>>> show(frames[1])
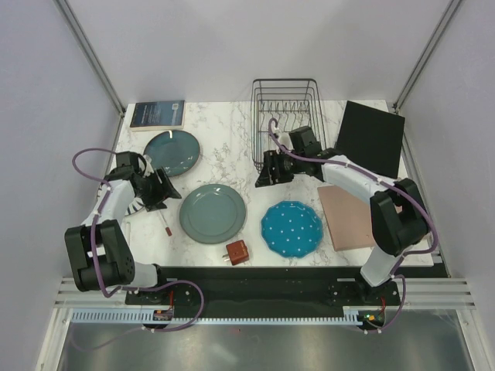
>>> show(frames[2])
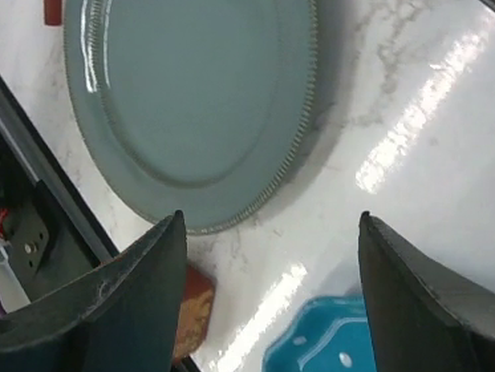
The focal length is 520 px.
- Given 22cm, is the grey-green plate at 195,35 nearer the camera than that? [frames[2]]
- no
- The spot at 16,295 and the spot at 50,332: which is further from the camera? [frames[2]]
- the spot at 16,295
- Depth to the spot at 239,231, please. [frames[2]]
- 32cm
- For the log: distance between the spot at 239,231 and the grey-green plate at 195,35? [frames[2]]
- 12cm
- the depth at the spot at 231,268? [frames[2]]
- 33cm
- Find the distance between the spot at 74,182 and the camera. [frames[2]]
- 44cm
